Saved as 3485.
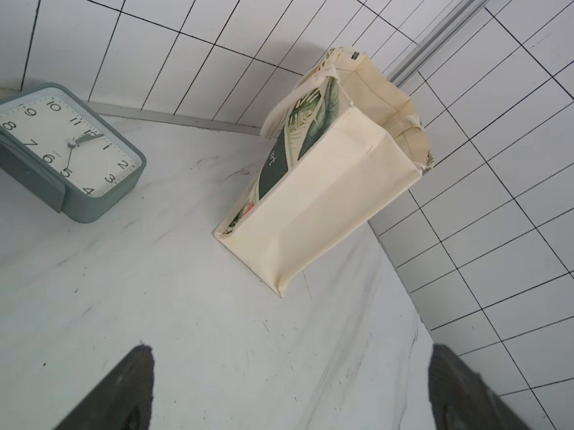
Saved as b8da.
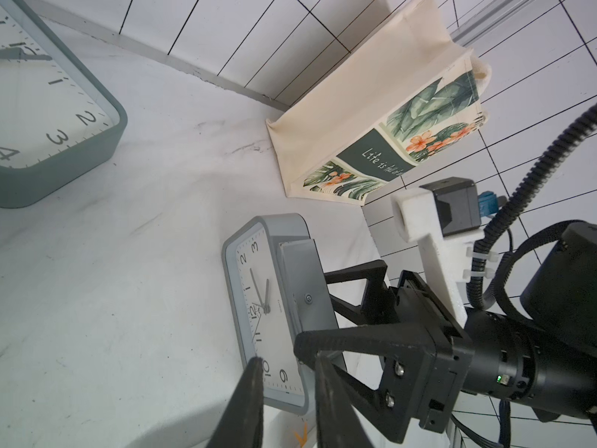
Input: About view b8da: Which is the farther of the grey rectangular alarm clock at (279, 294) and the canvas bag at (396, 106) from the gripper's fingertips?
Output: the canvas bag
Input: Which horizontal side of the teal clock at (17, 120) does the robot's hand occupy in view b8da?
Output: right
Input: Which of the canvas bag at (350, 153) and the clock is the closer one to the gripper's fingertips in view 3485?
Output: the canvas bag
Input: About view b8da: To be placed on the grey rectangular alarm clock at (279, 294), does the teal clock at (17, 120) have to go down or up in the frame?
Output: down
